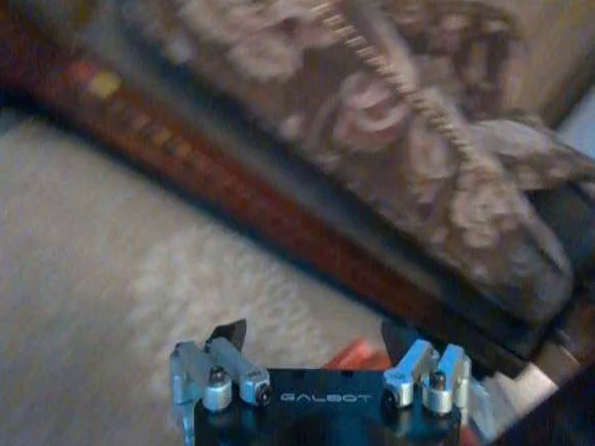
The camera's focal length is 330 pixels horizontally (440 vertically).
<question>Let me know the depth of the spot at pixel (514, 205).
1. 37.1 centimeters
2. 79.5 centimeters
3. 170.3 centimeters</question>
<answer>2</answer>
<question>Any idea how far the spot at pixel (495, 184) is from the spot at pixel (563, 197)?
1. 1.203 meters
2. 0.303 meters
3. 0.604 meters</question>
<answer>3</answer>
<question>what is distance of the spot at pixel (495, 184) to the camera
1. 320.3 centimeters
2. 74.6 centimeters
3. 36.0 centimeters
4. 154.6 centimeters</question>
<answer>2</answer>
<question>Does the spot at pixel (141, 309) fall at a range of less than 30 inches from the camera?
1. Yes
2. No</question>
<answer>1</answer>
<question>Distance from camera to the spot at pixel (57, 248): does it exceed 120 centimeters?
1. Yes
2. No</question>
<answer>2</answer>
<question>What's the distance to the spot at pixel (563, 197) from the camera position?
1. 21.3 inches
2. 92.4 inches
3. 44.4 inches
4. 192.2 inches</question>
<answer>3</answer>
